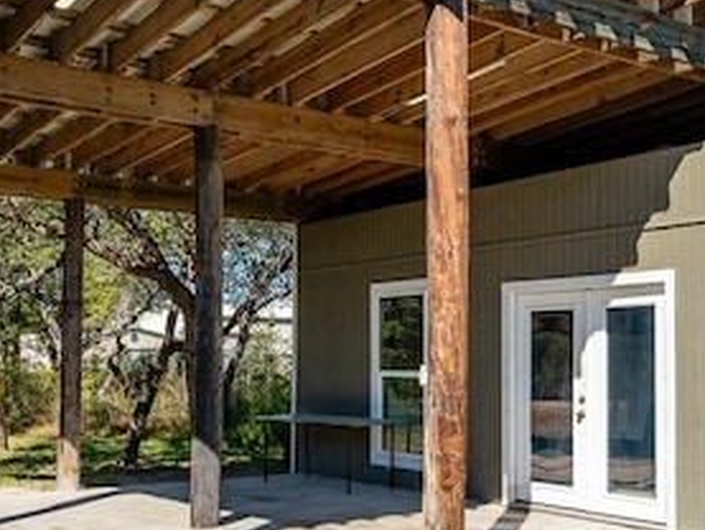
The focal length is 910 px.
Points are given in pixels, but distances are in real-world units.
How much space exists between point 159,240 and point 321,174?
11.1 feet

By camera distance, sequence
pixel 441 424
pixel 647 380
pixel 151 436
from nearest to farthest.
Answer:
1. pixel 441 424
2. pixel 647 380
3. pixel 151 436

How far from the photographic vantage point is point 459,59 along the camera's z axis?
4.70 m

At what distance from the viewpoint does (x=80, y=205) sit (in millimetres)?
8899

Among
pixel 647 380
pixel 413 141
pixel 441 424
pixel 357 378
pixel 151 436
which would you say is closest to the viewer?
pixel 441 424

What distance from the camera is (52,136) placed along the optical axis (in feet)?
26.7

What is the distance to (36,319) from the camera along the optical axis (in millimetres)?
15044

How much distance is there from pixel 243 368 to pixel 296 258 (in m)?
5.80

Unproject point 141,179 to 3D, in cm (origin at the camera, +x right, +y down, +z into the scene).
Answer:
(-211, -84, 931)

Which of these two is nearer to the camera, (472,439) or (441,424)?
(441,424)

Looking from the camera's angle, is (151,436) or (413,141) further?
(151,436)

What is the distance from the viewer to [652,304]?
6491 mm

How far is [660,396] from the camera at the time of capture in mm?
6355

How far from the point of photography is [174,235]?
1188 centimetres

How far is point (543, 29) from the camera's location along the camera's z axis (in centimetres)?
522

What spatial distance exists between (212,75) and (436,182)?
283 centimetres

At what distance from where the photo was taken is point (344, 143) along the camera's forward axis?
747 centimetres

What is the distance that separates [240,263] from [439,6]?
848 cm

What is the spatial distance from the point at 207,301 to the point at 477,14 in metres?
2.88

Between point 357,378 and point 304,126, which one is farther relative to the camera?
point 357,378

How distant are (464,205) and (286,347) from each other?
13.2m

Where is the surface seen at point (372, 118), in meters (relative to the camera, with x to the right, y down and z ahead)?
(0.18, -1.21, 7.76)

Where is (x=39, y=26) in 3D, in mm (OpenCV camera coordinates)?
(-2004, -1512, 6060)
